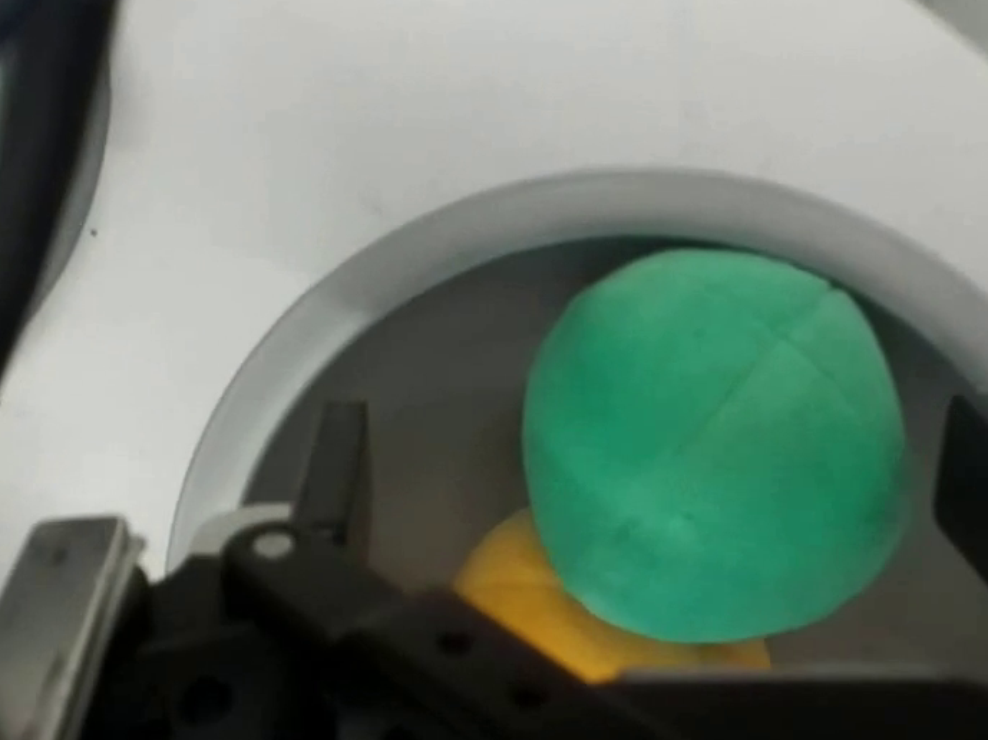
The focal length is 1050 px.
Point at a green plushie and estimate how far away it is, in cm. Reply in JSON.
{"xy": [710, 405], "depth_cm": 14.4}
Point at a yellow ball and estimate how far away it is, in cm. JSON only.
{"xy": [506, 581], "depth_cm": 17.3}
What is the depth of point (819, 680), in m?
0.096
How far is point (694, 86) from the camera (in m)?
0.170
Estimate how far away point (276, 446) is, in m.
0.187
